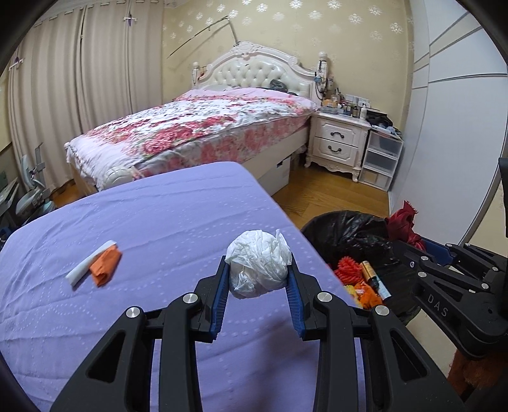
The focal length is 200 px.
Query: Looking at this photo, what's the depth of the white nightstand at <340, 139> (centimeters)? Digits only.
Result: 150.5
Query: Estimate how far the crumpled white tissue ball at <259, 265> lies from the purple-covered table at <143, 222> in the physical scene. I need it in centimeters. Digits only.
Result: 23.1
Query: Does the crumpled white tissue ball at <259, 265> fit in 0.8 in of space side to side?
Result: no
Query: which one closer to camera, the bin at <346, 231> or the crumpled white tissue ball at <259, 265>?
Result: crumpled white tissue ball
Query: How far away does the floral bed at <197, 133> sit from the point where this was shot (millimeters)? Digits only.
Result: 672
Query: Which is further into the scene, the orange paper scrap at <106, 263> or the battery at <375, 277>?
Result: battery
